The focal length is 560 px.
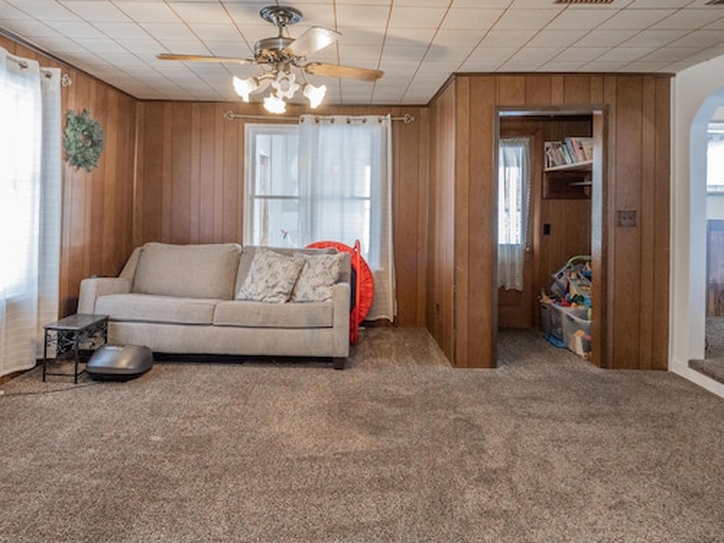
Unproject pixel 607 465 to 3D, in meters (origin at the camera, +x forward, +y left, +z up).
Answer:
(2.62, -1.15, -0.91)

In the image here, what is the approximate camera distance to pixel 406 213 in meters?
5.98

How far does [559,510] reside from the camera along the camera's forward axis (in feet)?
7.15

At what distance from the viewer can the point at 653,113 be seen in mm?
4513

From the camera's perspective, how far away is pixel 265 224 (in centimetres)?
600

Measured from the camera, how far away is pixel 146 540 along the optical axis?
189cm

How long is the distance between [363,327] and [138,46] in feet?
11.0

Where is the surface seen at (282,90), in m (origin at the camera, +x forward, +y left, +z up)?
(3.28, 0.47, 1.06)

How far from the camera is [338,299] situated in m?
4.39

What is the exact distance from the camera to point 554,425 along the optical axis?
317cm

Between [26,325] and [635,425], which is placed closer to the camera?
[635,425]

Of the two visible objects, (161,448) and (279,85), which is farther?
(279,85)

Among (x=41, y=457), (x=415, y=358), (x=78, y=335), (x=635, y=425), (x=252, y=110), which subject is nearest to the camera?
(x=41, y=457)

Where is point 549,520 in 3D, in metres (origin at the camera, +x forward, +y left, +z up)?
(2.10, -0.71, -0.95)

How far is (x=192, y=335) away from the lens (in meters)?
4.39

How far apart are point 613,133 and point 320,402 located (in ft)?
10.3

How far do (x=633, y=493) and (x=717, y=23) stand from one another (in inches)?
110

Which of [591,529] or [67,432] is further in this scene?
[67,432]

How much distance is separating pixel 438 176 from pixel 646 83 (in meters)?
1.83

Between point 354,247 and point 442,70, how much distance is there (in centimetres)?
196

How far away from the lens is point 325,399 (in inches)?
142

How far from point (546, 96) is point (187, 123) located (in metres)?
3.57

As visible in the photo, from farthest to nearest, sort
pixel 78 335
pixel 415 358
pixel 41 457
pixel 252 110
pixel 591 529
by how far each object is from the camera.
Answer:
pixel 252 110
pixel 415 358
pixel 78 335
pixel 41 457
pixel 591 529
